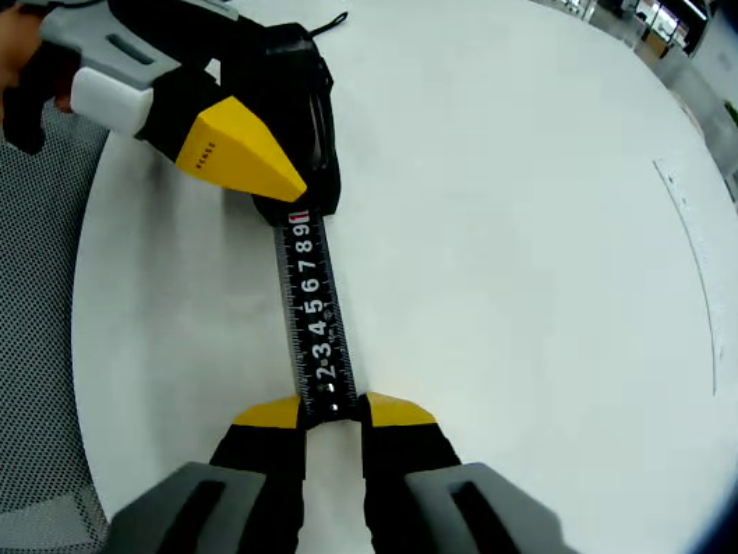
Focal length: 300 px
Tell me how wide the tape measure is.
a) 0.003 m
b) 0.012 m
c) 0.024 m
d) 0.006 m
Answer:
c)
